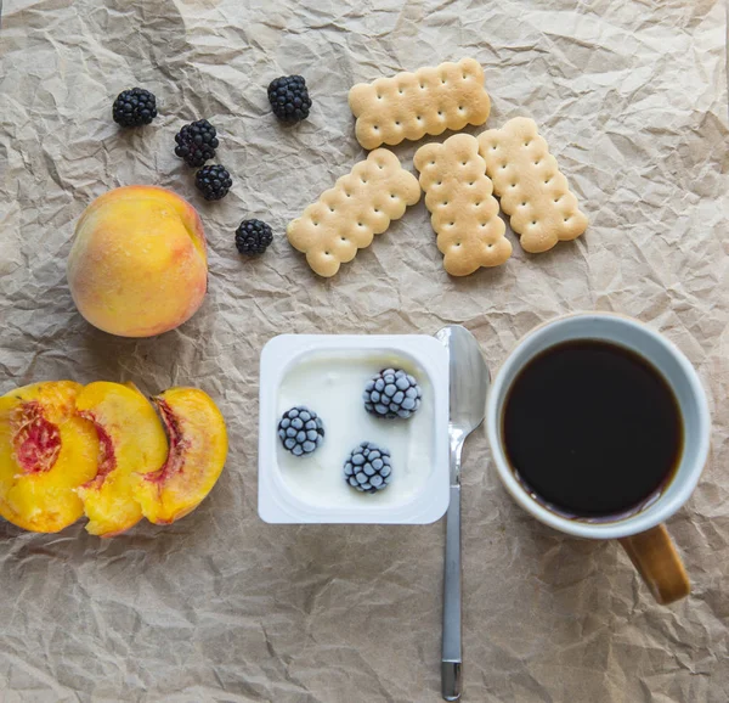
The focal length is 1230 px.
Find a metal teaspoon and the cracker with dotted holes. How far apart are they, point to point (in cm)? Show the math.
Metal teaspoon: pixel (458, 431), depth ≈ 50.6 cm
Cracker with dotted holes: pixel (419, 103), depth ≈ 52.8 cm
Gap in the image plane ≈ 14.0 cm
Depth gap = 52.8 - 50.6 = 2.2 cm
Straight-line distance = √(gap in the image plane² + depth gap²) = √(14.0² + 2.2²) = 14.2 cm
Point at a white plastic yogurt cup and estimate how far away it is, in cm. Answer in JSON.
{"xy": [349, 427], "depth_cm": 47.9}
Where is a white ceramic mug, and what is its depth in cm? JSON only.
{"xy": [685, 476], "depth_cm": 44.1}
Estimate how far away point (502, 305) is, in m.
0.52
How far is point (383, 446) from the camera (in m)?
0.48
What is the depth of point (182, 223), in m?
0.50
